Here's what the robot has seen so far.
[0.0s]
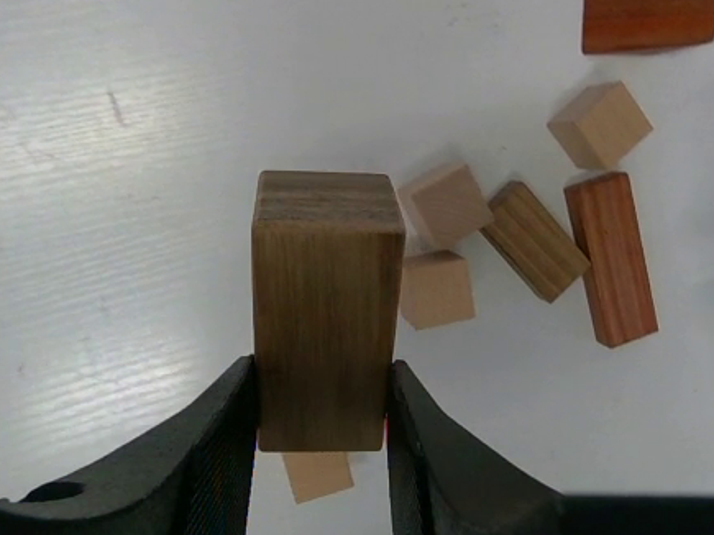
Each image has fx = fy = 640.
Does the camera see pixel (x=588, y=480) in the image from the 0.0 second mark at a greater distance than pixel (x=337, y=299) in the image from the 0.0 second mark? yes
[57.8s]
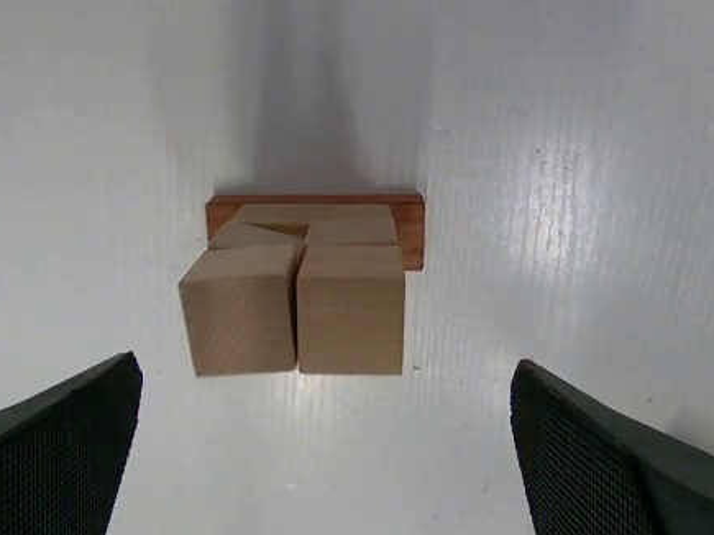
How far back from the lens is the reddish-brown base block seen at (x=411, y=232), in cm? 26.3 centimeters
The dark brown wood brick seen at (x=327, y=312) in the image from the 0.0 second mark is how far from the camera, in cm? 13.2 centimeters
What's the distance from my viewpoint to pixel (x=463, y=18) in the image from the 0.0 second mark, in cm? 31.2 centimeters
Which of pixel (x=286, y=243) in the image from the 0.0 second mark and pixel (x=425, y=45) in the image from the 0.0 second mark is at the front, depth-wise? pixel (x=286, y=243) in the image from the 0.0 second mark
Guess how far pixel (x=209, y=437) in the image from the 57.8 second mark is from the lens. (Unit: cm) 31.5 centimeters
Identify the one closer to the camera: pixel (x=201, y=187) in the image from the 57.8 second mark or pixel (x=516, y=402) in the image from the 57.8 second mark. pixel (x=516, y=402) in the image from the 57.8 second mark
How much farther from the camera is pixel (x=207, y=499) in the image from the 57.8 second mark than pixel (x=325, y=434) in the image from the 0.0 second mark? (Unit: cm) 18.2 centimeters
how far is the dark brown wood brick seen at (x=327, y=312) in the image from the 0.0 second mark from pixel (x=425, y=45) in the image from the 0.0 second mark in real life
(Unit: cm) 21.7 centimeters
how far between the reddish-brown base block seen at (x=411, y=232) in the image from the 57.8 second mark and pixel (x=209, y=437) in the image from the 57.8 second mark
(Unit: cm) 14.7 centimeters
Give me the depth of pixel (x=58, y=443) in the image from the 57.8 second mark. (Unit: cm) 10.6 centimeters
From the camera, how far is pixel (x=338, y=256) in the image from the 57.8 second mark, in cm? 19.1 centimeters
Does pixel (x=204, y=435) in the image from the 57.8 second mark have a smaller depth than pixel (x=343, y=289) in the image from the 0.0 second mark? no
